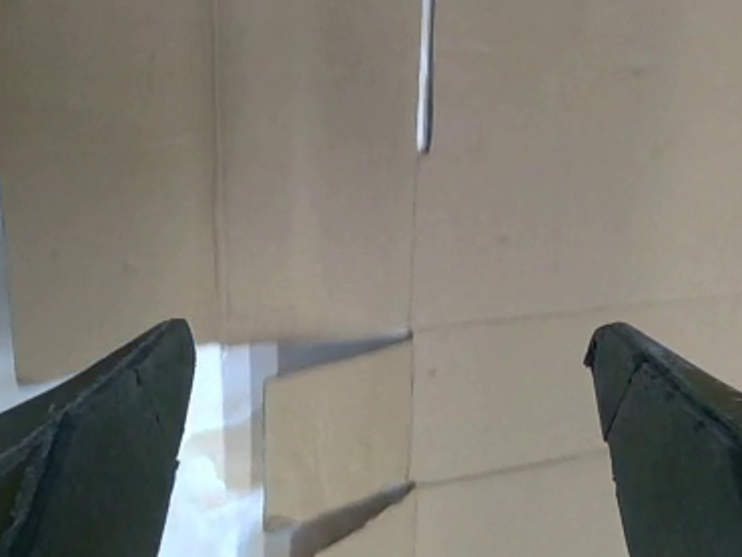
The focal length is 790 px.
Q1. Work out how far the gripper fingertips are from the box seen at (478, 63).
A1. 129 millimetres

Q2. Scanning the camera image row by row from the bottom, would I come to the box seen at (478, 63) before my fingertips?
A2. no

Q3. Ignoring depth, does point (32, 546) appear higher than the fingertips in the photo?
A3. no

